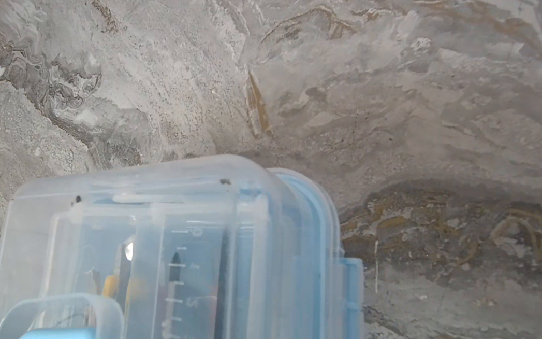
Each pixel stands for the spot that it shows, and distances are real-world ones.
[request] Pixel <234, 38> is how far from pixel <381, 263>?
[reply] 19 cm.
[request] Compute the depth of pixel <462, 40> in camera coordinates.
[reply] 23 cm.
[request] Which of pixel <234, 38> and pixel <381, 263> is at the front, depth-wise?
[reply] Pixel <381, 263>.
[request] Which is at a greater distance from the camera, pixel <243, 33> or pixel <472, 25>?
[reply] Pixel <243, 33>.
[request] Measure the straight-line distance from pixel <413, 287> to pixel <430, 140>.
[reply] 7 cm.
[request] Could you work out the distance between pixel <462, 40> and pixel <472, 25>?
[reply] 1 cm.
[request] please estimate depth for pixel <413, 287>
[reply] 20 cm.
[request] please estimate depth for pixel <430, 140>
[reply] 22 cm.
